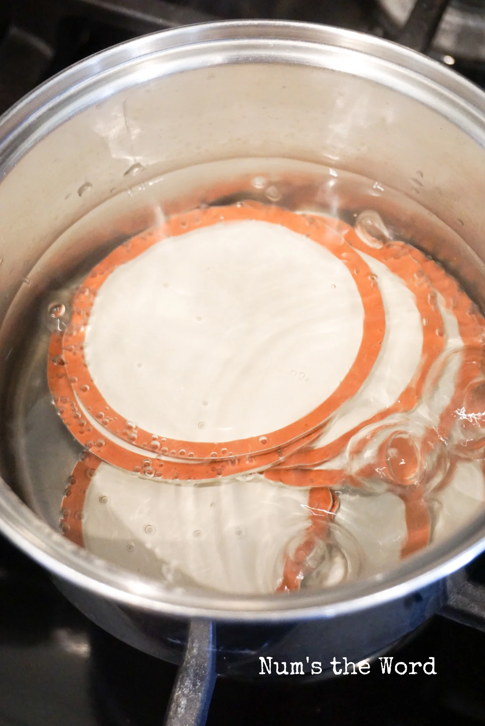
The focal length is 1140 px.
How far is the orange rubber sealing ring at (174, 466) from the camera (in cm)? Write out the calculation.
Endpoints: (52, 337), (314, 440)
Real size ≈ 7.0 cm
Size in the image = √((314 − 52)² + (440 − 337)²) = 282 px
Depth = focal length × real size / size in the image = 1140 × 7.0 / 282 = 28.3 cm
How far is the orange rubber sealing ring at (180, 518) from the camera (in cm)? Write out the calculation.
Endpoints: (62, 504), (334, 542)
Real size ≈ 6.7 cm
Size in the image = √((334 − 62)² + (542 − 504)²) = 275 px
Depth = focal length × real size / size in the image = 1140 × 6.7 / 275 = 27.8 cm
